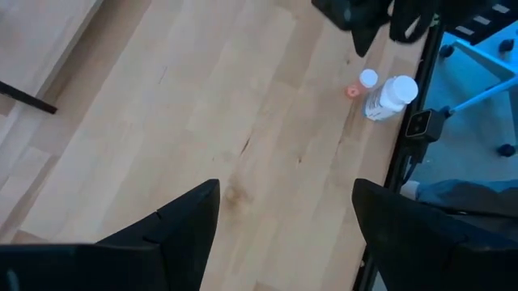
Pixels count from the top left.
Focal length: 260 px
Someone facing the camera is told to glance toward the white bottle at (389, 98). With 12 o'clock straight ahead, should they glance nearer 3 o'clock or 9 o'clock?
9 o'clock
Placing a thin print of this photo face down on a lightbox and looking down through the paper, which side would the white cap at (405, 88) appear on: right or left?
left
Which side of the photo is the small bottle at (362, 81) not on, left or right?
left
